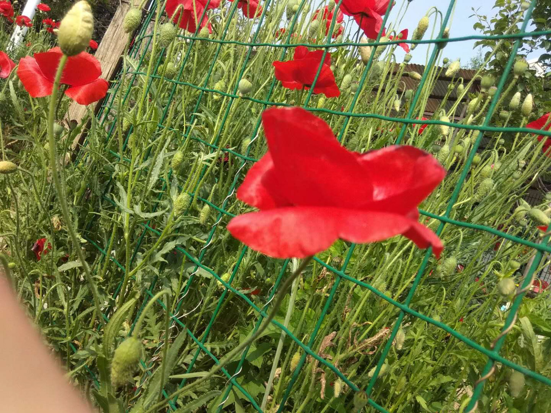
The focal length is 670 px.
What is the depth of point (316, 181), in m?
0.211
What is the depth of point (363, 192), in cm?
21.1
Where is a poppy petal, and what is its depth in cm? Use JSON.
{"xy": [320, 229], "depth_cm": 19.8}
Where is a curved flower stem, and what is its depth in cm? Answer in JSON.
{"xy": [61, 189], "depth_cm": 27.8}
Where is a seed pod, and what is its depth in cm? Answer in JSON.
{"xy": [125, 361], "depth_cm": 28.8}
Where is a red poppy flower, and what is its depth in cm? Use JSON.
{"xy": [330, 190], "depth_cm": 21.2}
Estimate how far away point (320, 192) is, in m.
0.213
